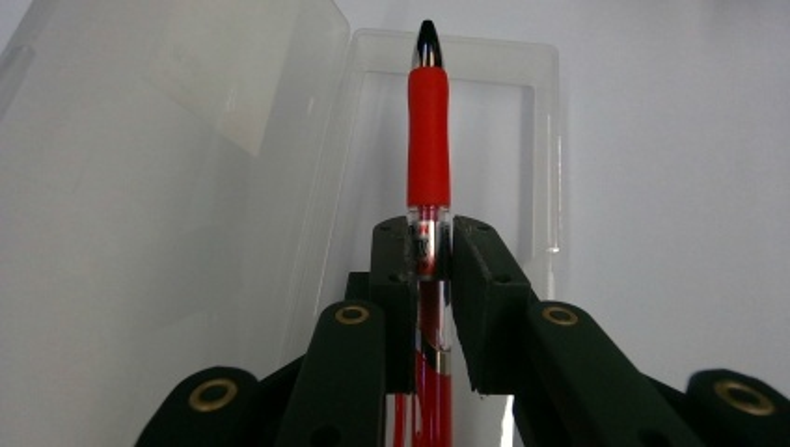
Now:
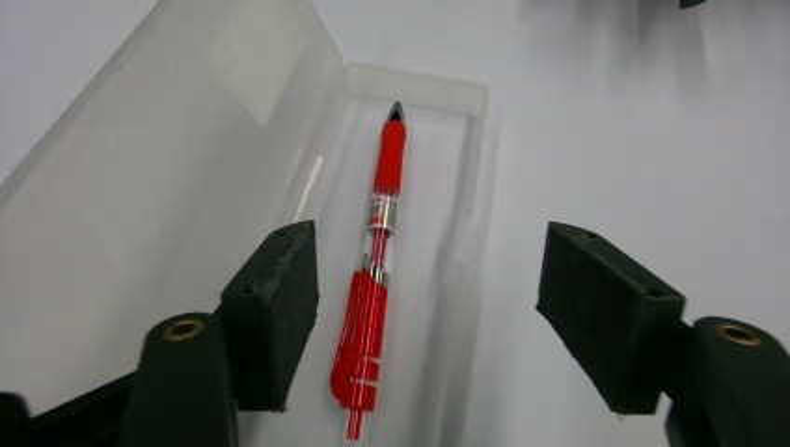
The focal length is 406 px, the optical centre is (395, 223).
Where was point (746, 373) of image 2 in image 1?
on the gripper
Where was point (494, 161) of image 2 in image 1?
[566, 151]
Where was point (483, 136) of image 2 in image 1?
[547, 116]
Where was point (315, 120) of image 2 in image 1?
[323, 115]
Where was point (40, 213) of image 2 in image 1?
out of view
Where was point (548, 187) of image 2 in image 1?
[642, 183]
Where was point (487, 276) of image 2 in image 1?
hidden
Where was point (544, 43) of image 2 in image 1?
out of view
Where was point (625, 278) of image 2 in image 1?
on the gripper
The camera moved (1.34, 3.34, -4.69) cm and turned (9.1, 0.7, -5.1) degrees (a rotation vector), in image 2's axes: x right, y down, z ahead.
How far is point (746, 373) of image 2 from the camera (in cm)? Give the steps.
Same point in image 1: it moves with the camera, so can't triangulate
Depth by eye ≈ 5.7 cm
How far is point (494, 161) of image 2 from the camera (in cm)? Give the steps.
Same point in image 1: (566, 151)
Lens distortion: small
Corrected for the turn = (566, 151) rotated by (-9.1, -0.7, 5.1) degrees = (561, 231)
Parallax in y = 231 - 161 = 70 px
Pixels from centre = 231 - 223 = 8 px
Depth = (focal length * move down - pixels from centre * move ahead) / parallax = (406 * 3.34 - 8 * (-4.69)) / 70 = (1356.04 - (-37.52)) / 70 = 1393.56 / 70 = 19.9 cm
